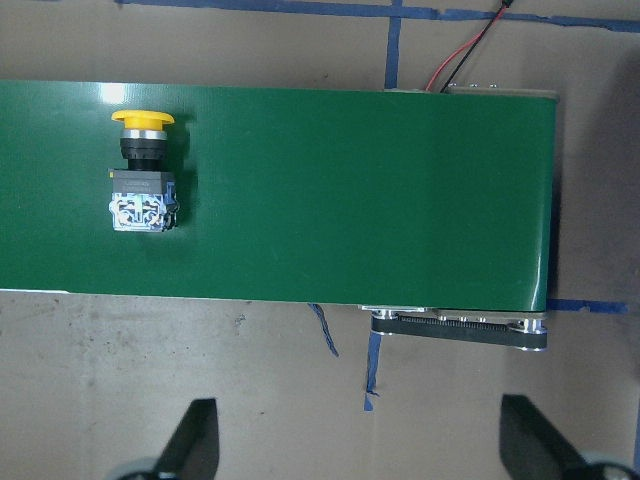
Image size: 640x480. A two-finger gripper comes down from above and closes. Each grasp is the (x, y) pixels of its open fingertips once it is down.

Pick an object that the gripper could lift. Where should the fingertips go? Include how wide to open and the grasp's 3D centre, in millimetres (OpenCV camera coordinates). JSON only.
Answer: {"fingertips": [[110, 173], [189, 172]], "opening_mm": 56, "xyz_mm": [-120, -47, 324]}

